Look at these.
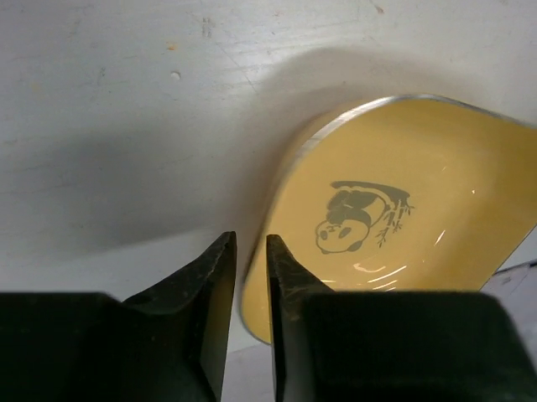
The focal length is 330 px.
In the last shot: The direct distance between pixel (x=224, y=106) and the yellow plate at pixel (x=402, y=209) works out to 11.8 cm.
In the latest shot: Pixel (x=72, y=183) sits 13.0 cm from the camera.
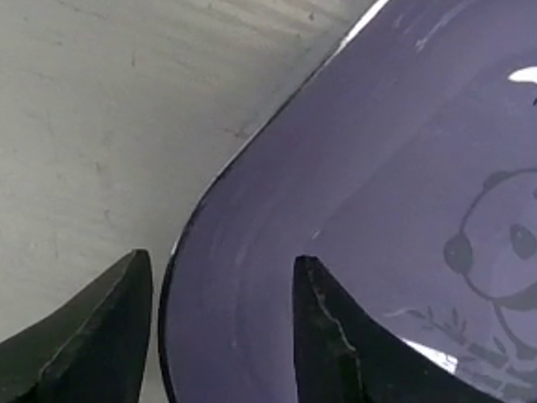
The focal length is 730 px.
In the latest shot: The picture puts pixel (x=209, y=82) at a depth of 16.5 cm.
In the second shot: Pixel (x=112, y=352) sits 10.5 cm from the camera.
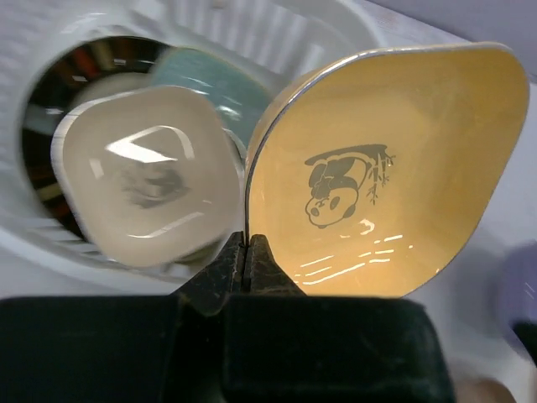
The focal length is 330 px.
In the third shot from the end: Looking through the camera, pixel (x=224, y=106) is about 13.0 cm away.
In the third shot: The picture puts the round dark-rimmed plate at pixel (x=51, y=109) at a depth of 30.1 cm.
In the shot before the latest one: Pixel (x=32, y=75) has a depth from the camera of 16.4 cm.
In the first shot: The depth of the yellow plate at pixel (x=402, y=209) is 18.6 cm.
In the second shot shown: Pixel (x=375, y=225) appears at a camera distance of 16.9 cm.
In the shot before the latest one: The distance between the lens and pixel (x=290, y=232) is 16.7 cm.
